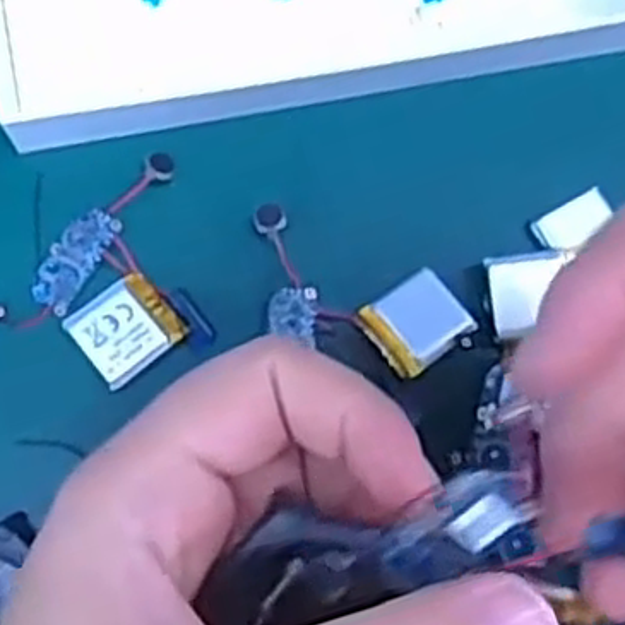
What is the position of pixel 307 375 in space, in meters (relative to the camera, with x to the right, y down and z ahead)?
(-0.001, 0.011, 0.203)

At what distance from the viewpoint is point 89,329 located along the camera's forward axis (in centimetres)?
27.6

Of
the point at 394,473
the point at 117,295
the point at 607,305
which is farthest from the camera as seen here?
the point at 117,295

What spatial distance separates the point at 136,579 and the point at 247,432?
3.3cm

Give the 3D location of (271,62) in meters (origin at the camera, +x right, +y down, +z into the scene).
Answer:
(-0.011, -0.067, 0.295)

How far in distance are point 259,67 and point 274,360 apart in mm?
117

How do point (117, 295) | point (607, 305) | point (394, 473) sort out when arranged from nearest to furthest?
point (607, 305) < point (394, 473) < point (117, 295)

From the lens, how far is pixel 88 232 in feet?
0.932

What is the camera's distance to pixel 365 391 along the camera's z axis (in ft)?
0.666

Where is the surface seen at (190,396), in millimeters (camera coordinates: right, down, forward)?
(-22, 15, 200)

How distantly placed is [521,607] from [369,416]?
0.043m

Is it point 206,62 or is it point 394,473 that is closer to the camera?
point 394,473

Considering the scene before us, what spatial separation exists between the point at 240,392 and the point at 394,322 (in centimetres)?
8.7

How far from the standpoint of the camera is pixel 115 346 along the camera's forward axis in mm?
275

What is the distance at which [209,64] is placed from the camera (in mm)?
293

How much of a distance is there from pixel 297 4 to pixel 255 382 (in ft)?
0.447

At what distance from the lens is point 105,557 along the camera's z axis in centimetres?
18.5

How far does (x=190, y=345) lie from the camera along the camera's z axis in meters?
0.280

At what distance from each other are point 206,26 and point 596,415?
0.527 feet

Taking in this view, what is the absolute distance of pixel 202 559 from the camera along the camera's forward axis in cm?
19.9

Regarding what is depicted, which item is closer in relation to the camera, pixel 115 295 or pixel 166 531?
pixel 166 531

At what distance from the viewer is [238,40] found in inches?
11.64
